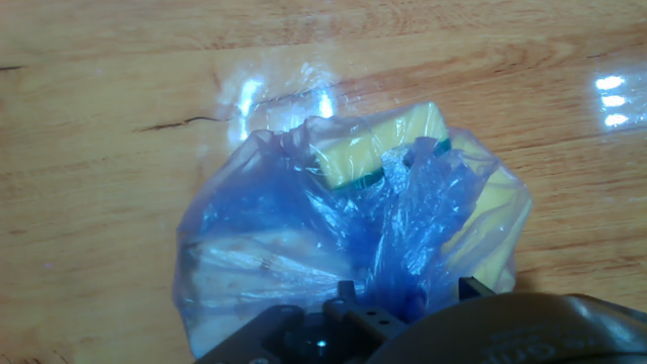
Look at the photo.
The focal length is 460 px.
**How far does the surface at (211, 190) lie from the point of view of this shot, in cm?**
About 28.5 centimetres.

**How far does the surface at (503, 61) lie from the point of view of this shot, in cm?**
About 35.5 centimetres.

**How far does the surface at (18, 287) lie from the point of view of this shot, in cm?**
About 34.9 centimetres.

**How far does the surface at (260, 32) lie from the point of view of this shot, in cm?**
About 35.7 centimetres.

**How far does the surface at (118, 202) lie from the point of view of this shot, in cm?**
About 35.2 centimetres.

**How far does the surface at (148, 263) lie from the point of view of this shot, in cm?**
About 35.0 centimetres.

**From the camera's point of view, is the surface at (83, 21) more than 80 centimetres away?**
No.

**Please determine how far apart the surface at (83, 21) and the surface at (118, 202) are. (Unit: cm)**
About 14.4 centimetres.

